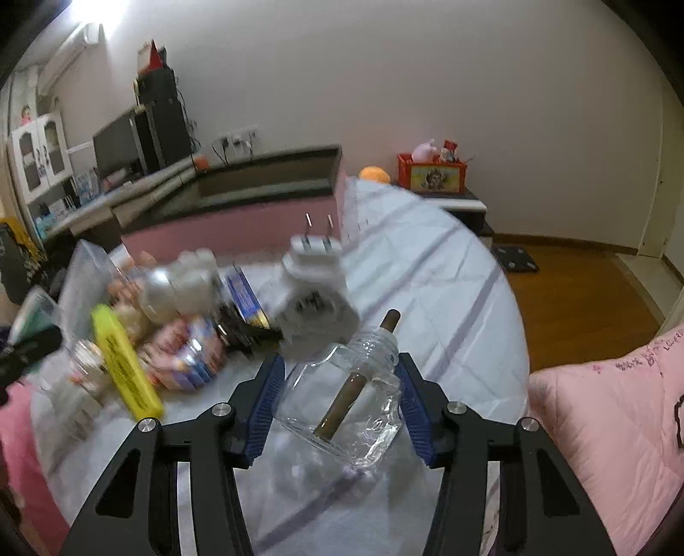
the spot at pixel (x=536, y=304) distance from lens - 106.6cm
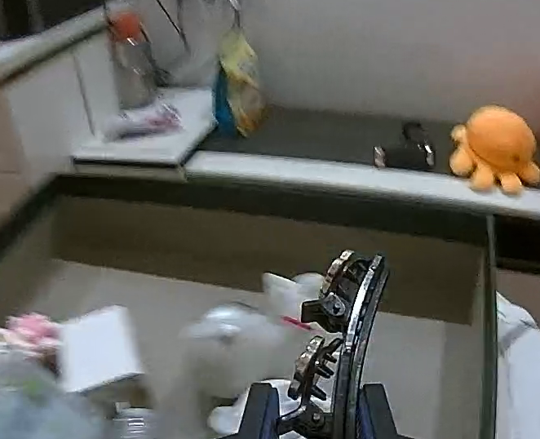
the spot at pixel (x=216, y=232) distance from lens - 29.2cm
